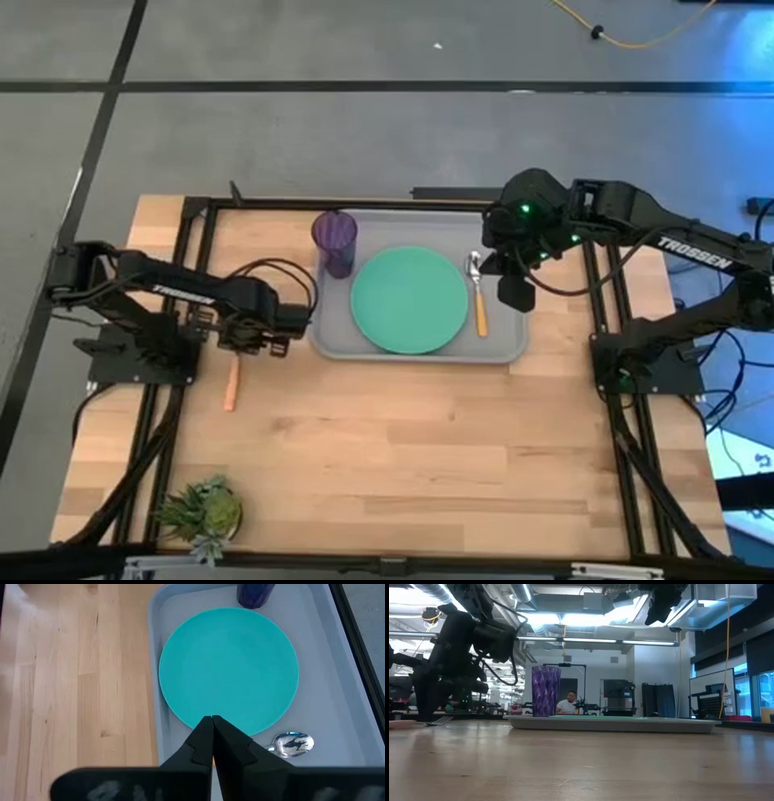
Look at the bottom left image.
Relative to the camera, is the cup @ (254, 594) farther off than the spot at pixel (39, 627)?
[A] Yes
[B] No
B
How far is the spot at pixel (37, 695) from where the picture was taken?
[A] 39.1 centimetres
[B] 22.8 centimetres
A
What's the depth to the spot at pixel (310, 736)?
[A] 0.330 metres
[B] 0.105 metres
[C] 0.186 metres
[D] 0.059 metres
A
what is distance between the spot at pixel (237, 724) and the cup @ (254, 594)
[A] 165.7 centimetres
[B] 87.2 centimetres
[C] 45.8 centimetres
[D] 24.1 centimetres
D
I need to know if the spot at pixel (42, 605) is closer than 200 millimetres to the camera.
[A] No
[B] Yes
A
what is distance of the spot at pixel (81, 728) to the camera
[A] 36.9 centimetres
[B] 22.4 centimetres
A
